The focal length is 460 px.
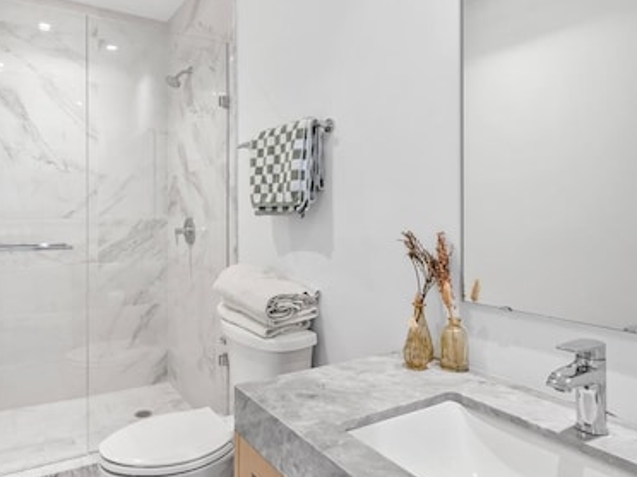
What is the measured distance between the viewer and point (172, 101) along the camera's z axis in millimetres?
2497

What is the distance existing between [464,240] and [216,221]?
137 cm

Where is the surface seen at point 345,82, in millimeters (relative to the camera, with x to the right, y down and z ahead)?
(71, -498, 1490)

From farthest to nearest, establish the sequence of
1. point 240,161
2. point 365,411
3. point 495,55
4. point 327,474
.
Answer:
point 240,161 > point 495,55 > point 365,411 > point 327,474

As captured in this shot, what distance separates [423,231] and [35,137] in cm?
207

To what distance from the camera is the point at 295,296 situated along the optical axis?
1.56 metres

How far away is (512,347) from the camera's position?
3.61 feet

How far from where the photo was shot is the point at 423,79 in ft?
4.10

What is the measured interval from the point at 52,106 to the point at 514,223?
2.27 metres

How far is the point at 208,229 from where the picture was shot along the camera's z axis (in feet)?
7.57

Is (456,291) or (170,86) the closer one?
(456,291)

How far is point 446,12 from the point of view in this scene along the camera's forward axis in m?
1.19

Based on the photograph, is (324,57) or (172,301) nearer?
(324,57)

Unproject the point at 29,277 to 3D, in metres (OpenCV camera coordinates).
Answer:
(-1.55, 0.21, 2.26)

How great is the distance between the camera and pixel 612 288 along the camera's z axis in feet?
3.14

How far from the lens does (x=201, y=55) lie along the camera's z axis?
2.34 meters

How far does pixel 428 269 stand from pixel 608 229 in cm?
38

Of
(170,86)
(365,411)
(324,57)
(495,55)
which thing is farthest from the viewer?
(170,86)

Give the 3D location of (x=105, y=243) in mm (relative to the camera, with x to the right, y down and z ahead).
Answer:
(-1194, 29, 2411)

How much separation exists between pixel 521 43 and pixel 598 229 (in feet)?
1.39

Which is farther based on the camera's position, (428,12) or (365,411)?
(428,12)

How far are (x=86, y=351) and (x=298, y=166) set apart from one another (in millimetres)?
1696

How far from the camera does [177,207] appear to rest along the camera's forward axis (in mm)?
2491
